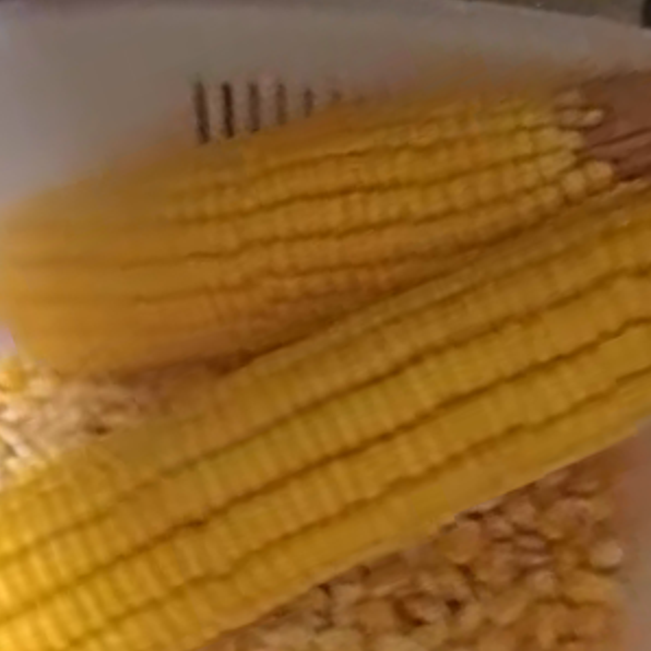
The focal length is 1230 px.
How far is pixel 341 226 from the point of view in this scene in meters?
0.282

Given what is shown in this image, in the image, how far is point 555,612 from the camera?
0.301 metres

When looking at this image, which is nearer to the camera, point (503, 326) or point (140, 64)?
point (503, 326)

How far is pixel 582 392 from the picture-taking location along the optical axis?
24.5 cm

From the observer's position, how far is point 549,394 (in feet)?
0.804

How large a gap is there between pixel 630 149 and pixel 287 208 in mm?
76

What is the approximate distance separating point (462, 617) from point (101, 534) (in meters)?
0.097

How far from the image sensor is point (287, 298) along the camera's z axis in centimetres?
29.6

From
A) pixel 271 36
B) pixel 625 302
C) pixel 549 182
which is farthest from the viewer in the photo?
pixel 271 36

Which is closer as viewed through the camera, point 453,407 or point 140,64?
point 453,407

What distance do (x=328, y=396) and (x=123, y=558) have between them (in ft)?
0.178

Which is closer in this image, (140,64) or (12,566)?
(12,566)

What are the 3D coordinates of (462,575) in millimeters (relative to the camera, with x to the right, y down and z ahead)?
(33, 62, 306)

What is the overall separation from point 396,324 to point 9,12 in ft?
0.471

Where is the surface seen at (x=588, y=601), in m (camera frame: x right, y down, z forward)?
(0.063, 0.067, 0.303)

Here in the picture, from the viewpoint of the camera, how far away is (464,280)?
25.6cm

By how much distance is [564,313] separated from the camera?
24.4 cm

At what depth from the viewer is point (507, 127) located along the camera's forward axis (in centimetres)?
27.5

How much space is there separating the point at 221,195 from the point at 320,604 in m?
0.102

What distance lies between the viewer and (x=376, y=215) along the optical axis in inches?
11.00

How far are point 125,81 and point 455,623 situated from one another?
0.545 ft

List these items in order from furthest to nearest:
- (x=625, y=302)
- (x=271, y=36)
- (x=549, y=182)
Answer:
(x=271, y=36) → (x=549, y=182) → (x=625, y=302)

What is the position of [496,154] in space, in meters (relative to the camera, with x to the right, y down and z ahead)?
(0.037, -0.037, 0.274)
